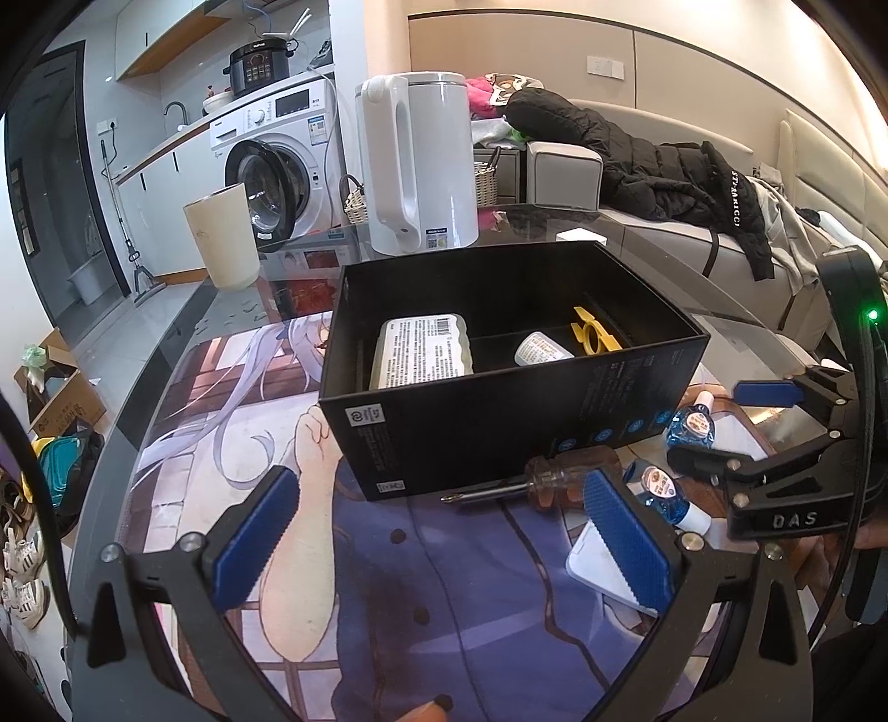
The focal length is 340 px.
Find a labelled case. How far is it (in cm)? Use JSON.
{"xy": [421, 349], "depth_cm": 18.6}
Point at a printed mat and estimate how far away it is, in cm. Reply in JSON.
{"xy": [233, 444], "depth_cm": 18.8}
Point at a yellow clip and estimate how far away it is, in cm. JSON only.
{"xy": [591, 330], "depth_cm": 21.9}
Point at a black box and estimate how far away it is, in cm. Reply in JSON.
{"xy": [499, 421], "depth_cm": 13.3}
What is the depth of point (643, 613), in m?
0.10
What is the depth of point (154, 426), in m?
0.20
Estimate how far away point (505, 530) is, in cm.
14.4
